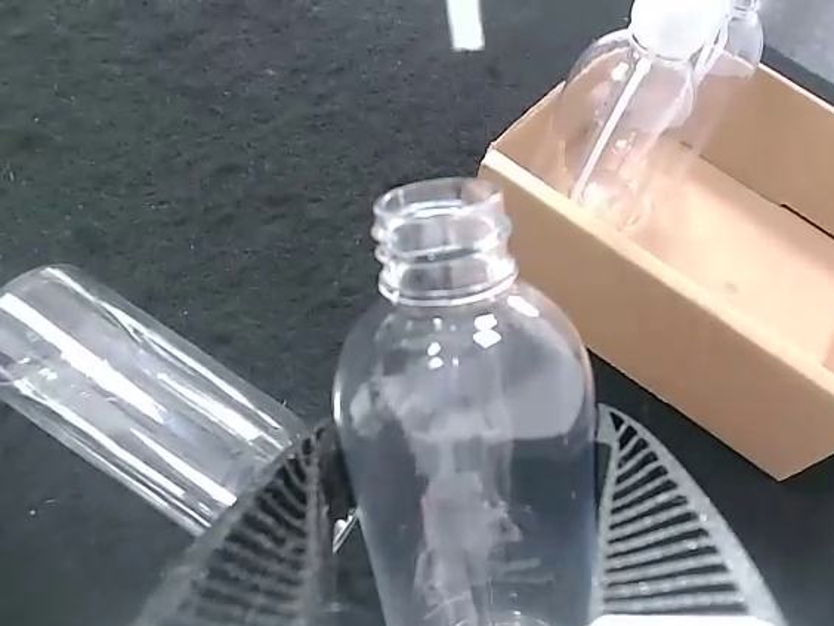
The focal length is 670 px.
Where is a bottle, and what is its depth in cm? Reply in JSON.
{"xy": [629, 88], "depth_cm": 20.8}
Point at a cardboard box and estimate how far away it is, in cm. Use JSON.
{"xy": [763, 302], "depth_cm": 28.8}
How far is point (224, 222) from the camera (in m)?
0.252
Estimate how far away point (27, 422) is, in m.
0.200
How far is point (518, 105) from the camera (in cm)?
32.6
